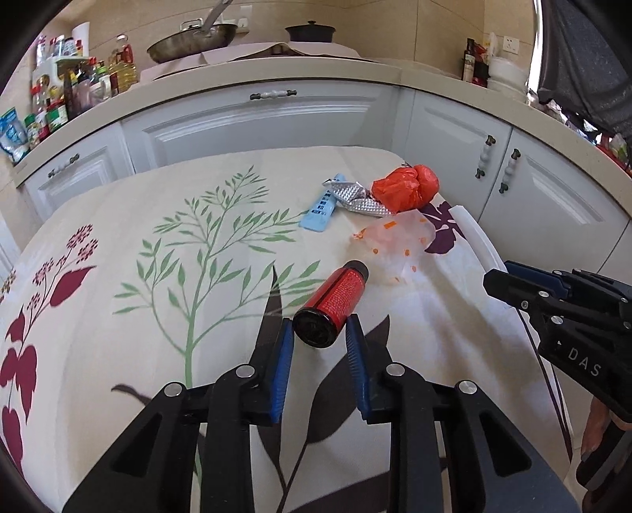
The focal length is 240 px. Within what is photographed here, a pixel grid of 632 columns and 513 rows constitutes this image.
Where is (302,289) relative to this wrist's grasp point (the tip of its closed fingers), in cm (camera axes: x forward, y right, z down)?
(3.8, -1.2, -1.8)

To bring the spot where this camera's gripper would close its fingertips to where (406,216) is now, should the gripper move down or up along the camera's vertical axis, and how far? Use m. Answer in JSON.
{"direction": "up", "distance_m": 0.071}

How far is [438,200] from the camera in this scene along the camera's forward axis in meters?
0.267

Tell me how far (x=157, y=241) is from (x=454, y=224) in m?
0.310

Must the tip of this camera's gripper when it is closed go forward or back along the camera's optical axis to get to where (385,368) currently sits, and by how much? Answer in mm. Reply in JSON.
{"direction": "back", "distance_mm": 53}

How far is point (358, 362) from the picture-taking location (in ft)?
0.278

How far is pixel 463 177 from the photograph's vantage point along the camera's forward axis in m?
0.536

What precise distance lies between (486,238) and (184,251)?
0.249m

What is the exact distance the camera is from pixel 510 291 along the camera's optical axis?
0.362 feet

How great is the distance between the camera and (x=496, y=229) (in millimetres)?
489

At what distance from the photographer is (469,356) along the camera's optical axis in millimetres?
130

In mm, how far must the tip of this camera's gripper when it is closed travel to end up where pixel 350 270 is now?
39

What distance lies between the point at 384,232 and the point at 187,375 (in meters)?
0.167

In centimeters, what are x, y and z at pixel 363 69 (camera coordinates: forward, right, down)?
(49.9, 12.3, -54.1)

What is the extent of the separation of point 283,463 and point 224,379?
6.4 centimetres

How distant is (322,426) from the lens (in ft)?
0.345

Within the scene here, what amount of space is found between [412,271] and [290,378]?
0.400 ft

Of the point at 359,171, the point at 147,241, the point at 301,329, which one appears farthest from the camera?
the point at 359,171

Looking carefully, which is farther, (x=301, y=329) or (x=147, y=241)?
(x=147, y=241)

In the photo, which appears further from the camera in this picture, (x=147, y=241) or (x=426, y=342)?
(x=147, y=241)

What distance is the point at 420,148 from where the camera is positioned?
639 mm

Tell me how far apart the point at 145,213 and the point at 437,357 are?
0.332m

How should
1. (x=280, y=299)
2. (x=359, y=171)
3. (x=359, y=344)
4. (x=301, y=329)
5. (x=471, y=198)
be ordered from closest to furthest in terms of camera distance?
(x=359, y=344) < (x=301, y=329) < (x=280, y=299) < (x=359, y=171) < (x=471, y=198)

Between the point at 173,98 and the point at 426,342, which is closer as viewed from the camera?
the point at 426,342

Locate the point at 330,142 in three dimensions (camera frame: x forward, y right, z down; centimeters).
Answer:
(65.5, 3.3, -36.4)

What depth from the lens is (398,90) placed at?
59.3 centimetres

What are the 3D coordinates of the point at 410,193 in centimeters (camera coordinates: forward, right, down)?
(20.7, 8.5, -6.7)
